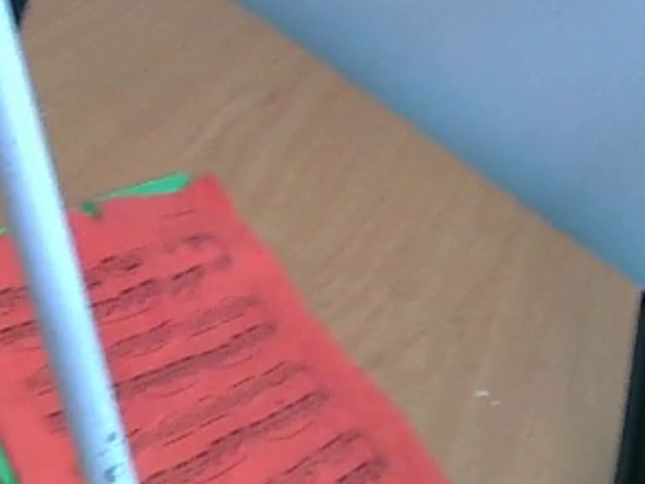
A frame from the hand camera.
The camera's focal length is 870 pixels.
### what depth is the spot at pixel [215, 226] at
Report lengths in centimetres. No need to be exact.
51cm.

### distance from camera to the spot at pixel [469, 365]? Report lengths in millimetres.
546mm.

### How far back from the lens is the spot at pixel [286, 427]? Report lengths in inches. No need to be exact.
17in.

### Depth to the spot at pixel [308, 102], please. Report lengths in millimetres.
658mm.

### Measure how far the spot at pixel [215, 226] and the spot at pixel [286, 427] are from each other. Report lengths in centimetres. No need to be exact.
13cm.

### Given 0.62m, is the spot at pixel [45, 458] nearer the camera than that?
Yes.

